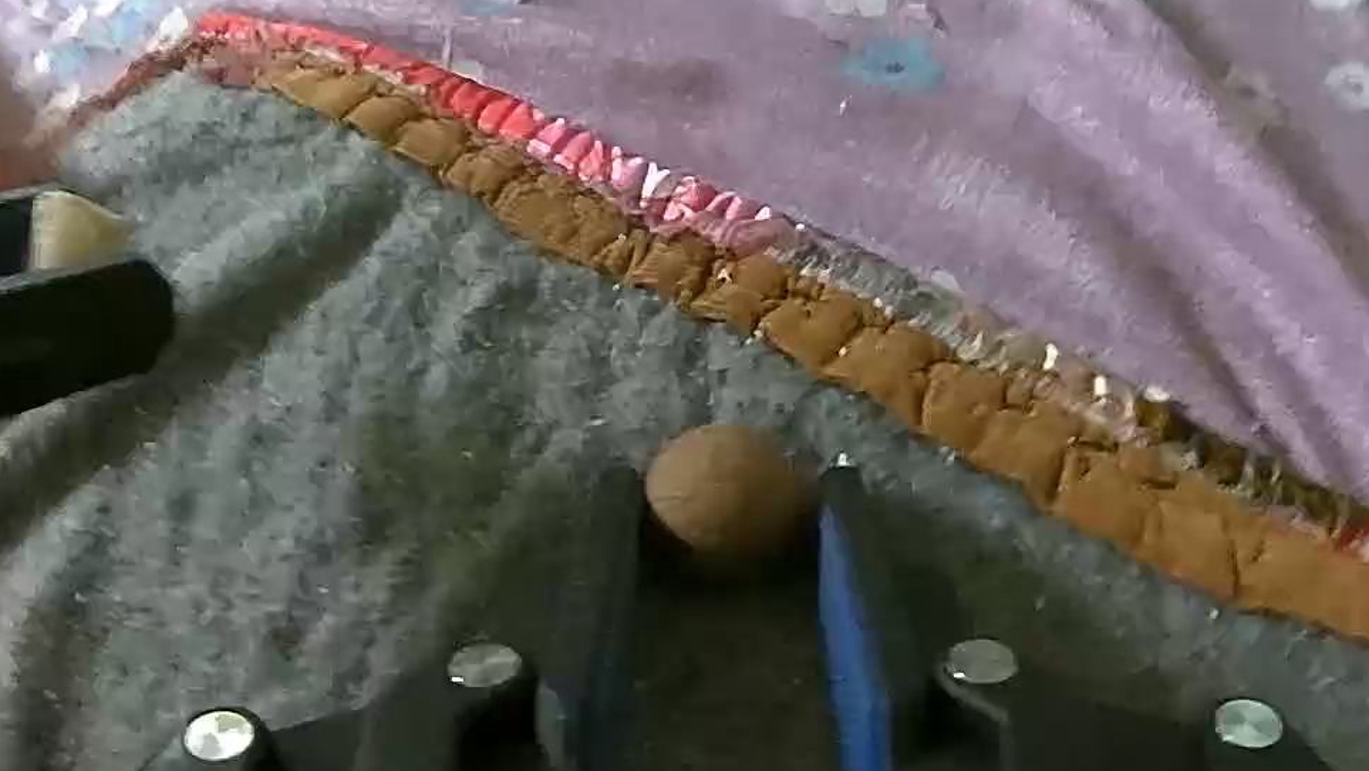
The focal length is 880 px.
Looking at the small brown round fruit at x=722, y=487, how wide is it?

1.7 centimetres

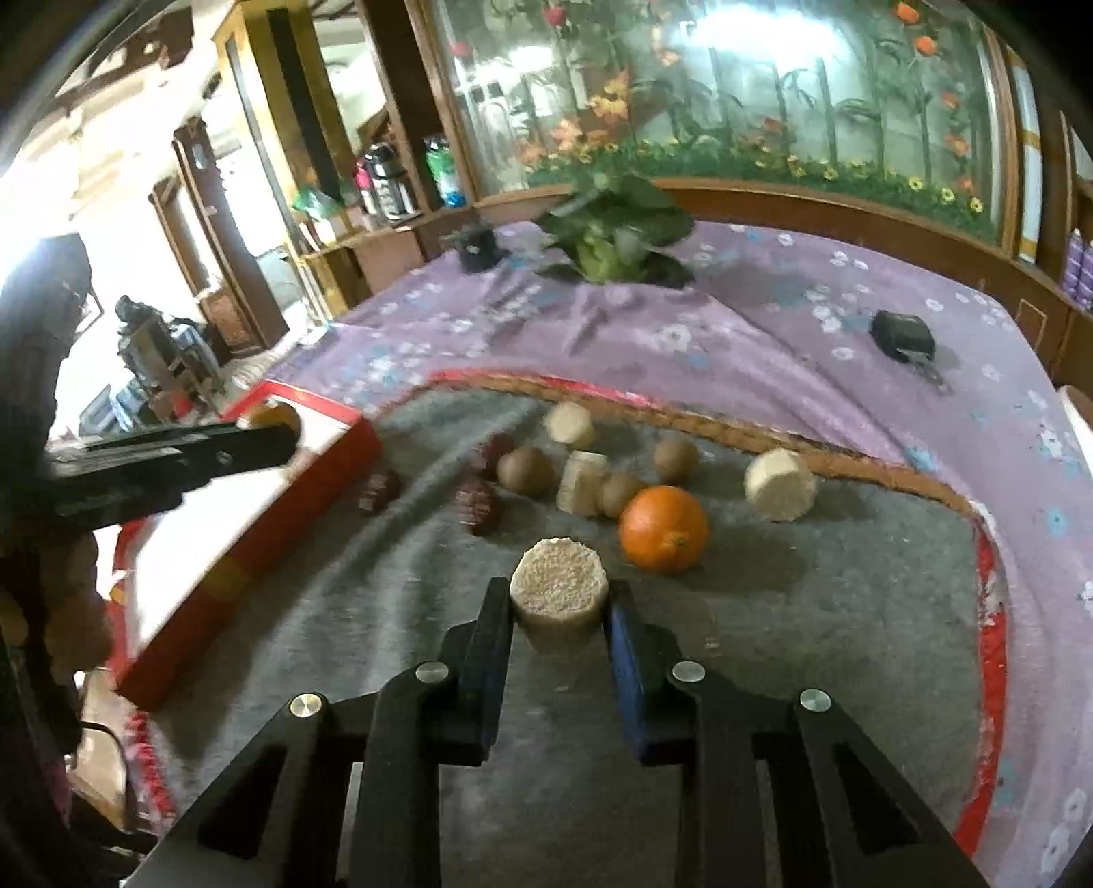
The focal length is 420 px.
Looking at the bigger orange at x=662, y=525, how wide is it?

3.5 centimetres

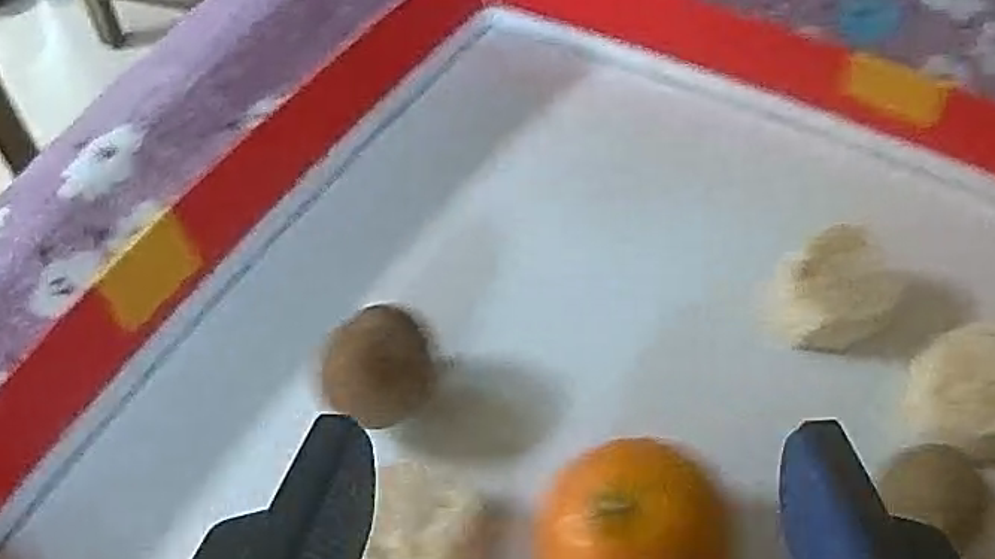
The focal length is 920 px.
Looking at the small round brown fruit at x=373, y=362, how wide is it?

2.4 centimetres

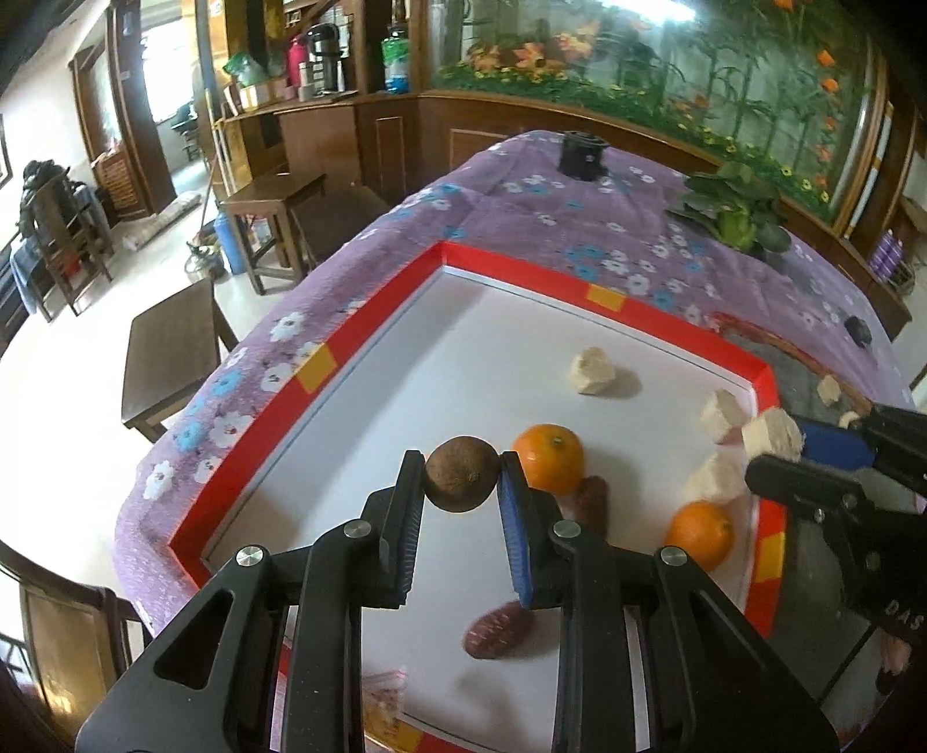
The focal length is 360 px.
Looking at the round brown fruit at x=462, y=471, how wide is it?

2.2 centimetres

